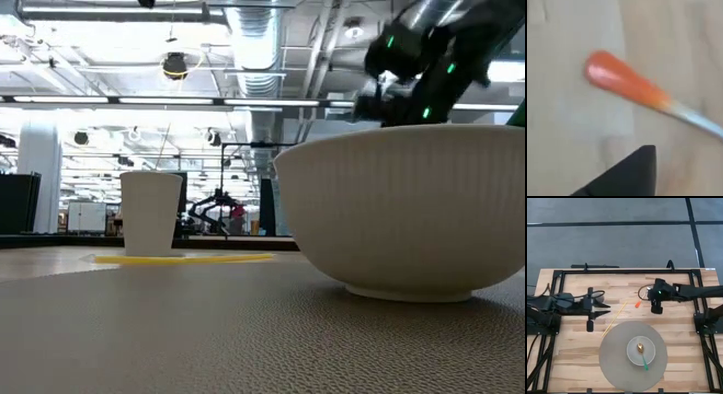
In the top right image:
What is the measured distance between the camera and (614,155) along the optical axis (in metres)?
0.190

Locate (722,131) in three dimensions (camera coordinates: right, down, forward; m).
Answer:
(0.060, 0.020, 0.196)

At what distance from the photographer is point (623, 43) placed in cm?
20.7

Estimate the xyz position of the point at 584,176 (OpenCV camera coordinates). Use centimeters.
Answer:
(-2.1, 4.2, 18.5)

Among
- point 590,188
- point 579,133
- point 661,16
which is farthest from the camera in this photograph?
point 661,16

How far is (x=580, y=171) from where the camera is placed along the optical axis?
185 millimetres

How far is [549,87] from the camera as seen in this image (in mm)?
195

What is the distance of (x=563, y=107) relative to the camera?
193 millimetres

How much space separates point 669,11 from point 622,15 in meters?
0.031

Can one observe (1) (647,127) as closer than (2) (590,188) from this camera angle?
No

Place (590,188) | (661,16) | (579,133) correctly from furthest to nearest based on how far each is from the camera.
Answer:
(661,16) → (579,133) → (590,188)

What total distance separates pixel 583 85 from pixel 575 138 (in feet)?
0.100

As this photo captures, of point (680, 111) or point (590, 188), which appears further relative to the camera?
point (680, 111)

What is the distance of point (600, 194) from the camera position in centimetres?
7.3

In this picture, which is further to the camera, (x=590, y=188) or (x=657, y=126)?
(x=657, y=126)

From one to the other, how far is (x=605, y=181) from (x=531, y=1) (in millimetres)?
155

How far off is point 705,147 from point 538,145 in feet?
0.307

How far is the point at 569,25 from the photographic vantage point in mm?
205

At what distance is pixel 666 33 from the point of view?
0.212 meters

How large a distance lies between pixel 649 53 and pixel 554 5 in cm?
6.2

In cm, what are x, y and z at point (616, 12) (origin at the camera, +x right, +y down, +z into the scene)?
(-0.4, -5.3, 21.2)

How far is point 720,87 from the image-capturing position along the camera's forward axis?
208 mm

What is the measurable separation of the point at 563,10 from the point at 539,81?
45 millimetres
